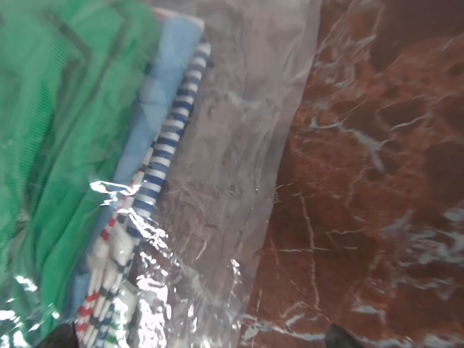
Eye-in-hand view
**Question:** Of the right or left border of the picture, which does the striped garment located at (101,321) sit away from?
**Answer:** right

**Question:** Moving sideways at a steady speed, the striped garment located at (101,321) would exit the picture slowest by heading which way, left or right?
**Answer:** right

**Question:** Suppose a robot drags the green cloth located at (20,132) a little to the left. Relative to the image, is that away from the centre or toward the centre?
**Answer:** away from the centre

